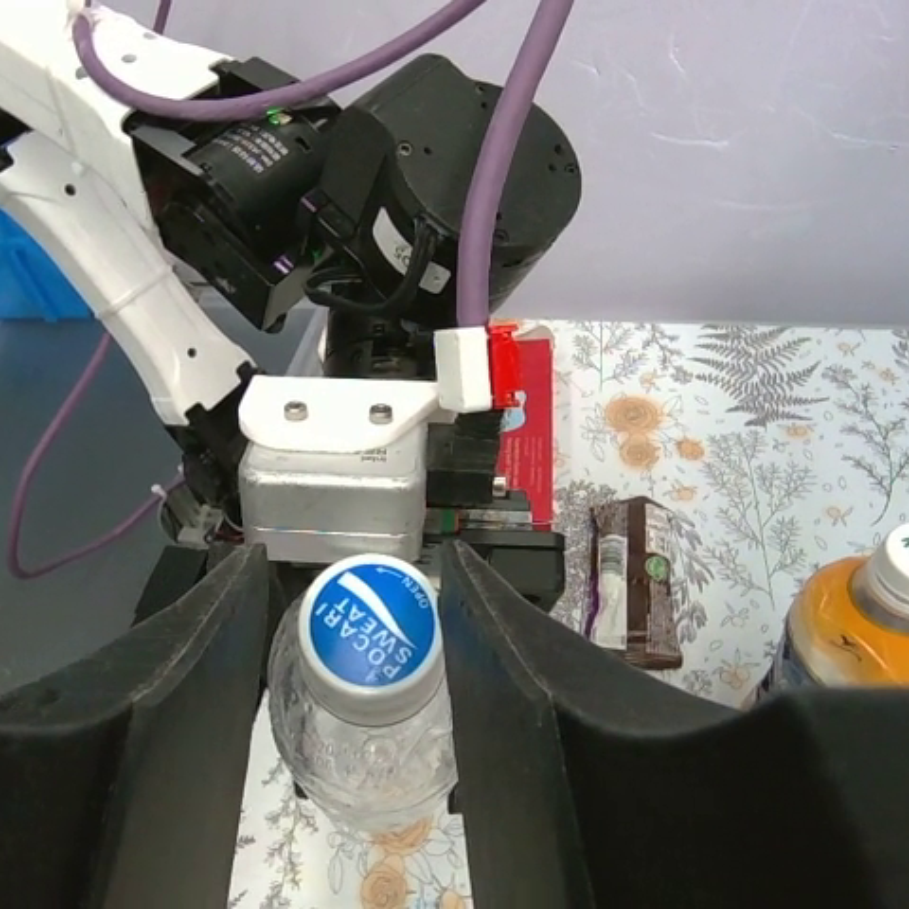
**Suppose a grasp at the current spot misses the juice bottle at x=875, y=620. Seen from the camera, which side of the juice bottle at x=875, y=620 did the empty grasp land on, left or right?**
Left.

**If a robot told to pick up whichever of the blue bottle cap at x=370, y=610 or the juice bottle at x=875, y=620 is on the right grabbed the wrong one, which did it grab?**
The blue bottle cap.

